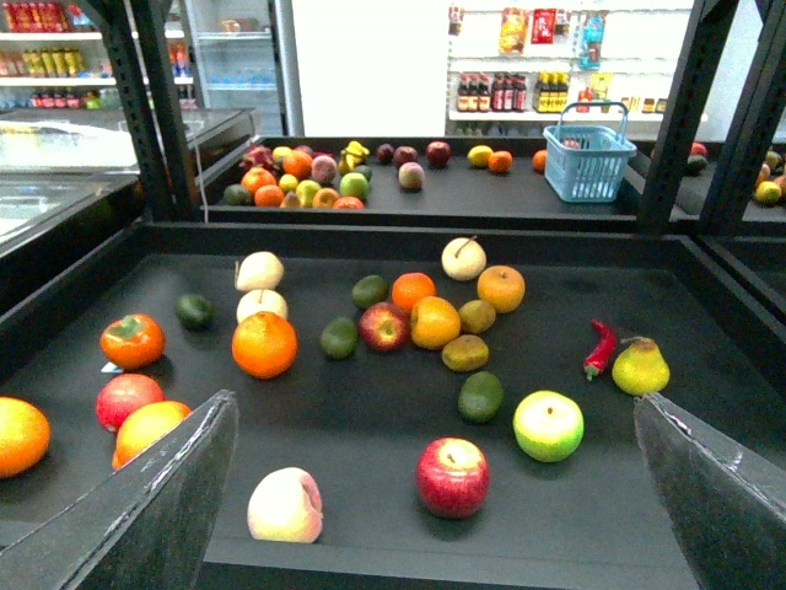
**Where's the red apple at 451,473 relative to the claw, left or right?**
Relative to the gripper, the red apple at 451,473 is on the right.

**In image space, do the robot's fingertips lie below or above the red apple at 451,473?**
The robot's fingertips appear above the red apple at 451,473 in the frame.

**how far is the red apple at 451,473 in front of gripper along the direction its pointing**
In the pointing direction, the distance still to close between the jaws and the red apple at 451,473 is 27.9 centimeters.

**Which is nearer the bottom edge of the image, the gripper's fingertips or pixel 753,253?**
The gripper's fingertips are nearer the bottom of the image than pixel 753,253.

